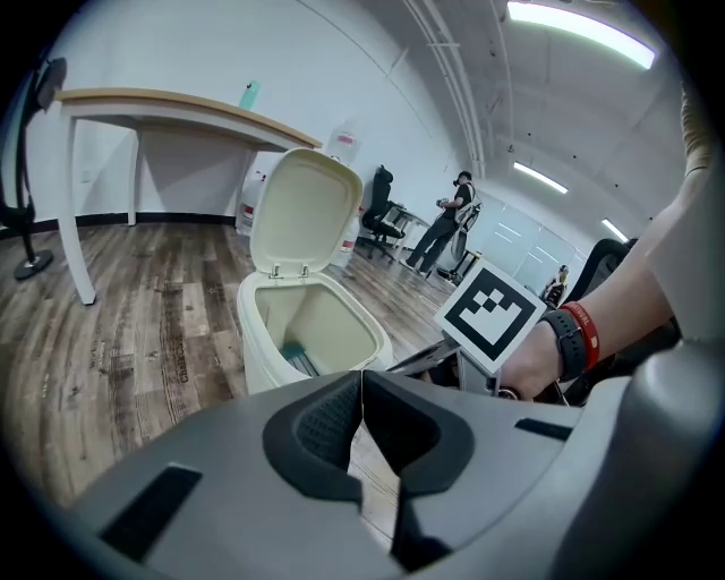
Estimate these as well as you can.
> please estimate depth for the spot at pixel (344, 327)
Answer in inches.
16.5 in.
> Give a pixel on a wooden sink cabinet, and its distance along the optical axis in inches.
No wooden sink cabinet in this image.
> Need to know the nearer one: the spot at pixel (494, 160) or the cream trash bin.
The cream trash bin.
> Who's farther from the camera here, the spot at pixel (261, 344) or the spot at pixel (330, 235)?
The spot at pixel (330, 235).
